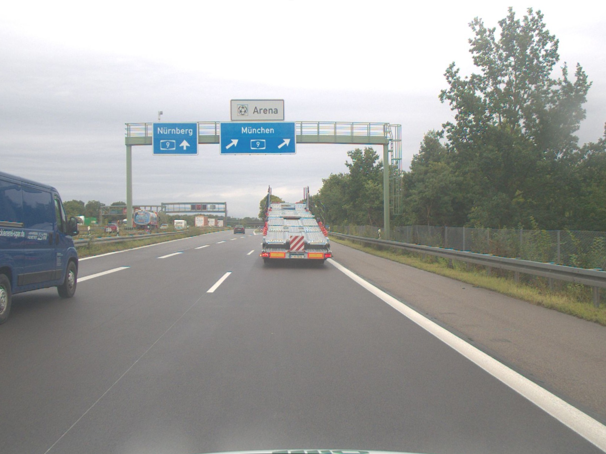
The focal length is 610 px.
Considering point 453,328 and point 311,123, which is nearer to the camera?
point 453,328

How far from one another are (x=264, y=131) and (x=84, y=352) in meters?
37.8

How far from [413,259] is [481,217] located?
15.4ft

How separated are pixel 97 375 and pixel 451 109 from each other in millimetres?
27876

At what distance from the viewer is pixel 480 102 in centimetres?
3392

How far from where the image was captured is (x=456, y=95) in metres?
28.0

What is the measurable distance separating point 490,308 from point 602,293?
3113mm

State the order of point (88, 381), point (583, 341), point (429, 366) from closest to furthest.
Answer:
1. point (88, 381)
2. point (429, 366)
3. point (583, 341)

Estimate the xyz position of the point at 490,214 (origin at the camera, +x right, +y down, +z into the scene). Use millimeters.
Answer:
(10076, -659, 33174)

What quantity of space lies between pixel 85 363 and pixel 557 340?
6.04m

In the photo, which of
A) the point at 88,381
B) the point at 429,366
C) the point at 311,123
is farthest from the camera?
the point at 311,123

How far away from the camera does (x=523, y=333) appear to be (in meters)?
8.86

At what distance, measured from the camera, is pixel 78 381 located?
19.3 feet

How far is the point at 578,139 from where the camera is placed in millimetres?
30668

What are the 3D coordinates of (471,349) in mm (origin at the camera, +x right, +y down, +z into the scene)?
(2109, 1468, 7725)

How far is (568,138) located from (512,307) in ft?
56.9

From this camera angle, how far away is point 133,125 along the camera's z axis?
44.3 metres

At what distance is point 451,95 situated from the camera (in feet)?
94.7

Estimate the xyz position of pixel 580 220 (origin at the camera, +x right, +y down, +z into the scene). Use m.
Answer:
(12.94, -0.31, 28.91)

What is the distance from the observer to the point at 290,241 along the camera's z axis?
21221mm

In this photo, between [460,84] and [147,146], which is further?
[147,146]

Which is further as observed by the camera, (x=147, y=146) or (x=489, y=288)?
(x=147, y=146)

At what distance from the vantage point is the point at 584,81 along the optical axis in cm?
2928
